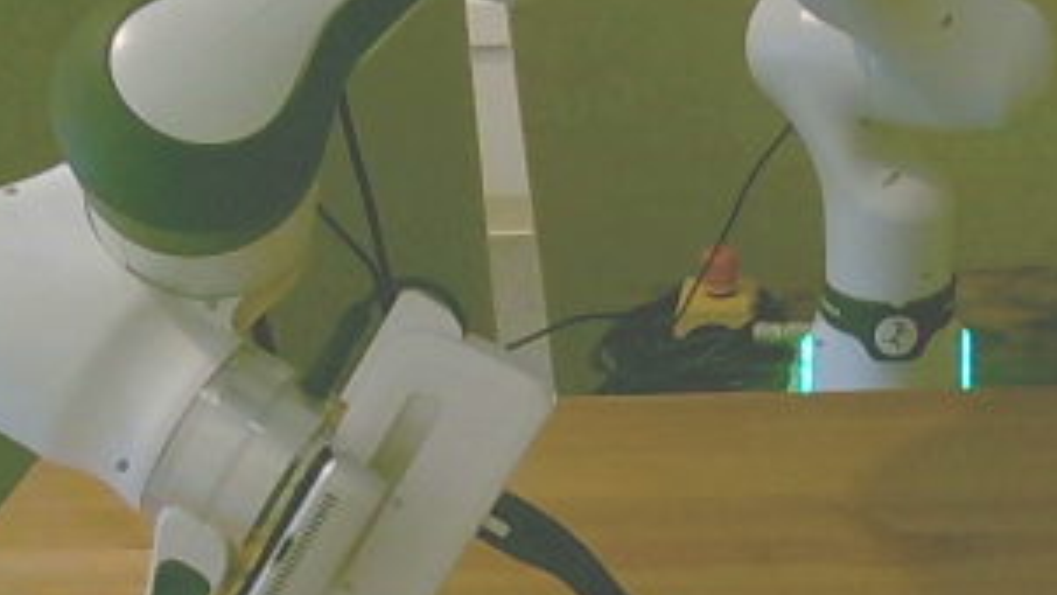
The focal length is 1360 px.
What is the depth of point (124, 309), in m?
0.552
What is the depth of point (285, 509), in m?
0.572
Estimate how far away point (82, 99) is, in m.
0.492
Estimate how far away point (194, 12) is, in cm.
49.9
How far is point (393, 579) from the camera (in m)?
0.593
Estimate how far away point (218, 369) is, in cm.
56.9
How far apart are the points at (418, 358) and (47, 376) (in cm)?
14.4
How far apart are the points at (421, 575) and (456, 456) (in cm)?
5.6
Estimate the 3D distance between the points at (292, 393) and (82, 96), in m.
0.139
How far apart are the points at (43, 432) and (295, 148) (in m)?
0.159
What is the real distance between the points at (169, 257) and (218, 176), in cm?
6.2
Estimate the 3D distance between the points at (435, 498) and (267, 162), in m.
0.155
